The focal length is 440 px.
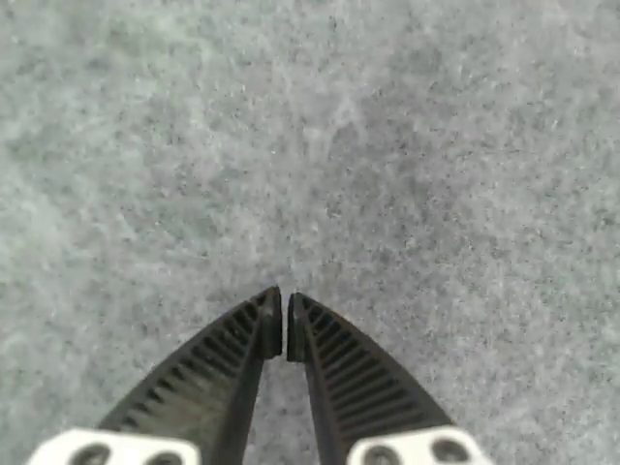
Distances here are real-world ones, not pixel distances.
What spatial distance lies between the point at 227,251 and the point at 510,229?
102mm

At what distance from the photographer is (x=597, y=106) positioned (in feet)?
0.57

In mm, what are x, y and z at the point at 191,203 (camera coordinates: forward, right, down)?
(131, -34, -7)

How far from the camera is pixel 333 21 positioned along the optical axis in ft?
0.49

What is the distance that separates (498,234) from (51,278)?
0.14 m

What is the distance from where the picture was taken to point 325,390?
3.54 inches

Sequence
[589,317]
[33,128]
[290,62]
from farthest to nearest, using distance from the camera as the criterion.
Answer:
[589,317] → [290,62] → [33,128]

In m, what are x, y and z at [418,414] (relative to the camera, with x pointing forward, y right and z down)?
(0.083, 0.021, 0.035)

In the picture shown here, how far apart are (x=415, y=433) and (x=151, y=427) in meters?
0.05

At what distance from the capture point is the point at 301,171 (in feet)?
0.46

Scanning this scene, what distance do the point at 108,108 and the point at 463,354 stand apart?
0.453 feet

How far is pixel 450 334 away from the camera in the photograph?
151 millimetres

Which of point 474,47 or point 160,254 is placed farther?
point 474,47

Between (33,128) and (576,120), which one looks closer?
(33,128)

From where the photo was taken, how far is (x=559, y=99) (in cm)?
17.0

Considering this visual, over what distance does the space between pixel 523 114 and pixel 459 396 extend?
0.345 ft

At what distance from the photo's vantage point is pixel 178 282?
5.07 inches

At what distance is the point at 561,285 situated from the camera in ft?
0.54

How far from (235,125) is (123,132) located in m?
0.03

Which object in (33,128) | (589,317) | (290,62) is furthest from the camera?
(589,317)

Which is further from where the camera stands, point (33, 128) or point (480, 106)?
point (480, 106)

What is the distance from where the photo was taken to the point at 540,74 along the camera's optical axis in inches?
6.65

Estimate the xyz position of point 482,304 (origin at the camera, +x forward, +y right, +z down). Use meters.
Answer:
(0.155, 0.063, 0.027)
